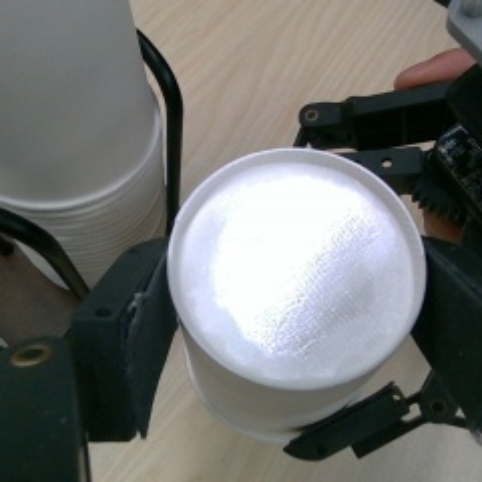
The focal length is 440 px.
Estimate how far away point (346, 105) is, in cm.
15.4
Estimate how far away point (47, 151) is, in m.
0.13
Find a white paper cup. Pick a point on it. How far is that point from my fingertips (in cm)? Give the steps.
Where the fingertips would meet: at (288, 270), depth ≈ 11.4 cm
White paper cup: at (296, 262), depth ≈ 8.4 cm
Ahead = object depth - fingertip depth = 8.4 - 11.4 = -3.0 cm
Right of the fingertips ≈ -0.1 cm
Down from the fingertips ≈ -0.3 cm
Total distance = sqrt(ahead^2 + right^2 + down^2) = sqrt((-3.0)^2 + (-0.1)^2 + (-0.3)^2) = 3.0 cm
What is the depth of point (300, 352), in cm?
7.7
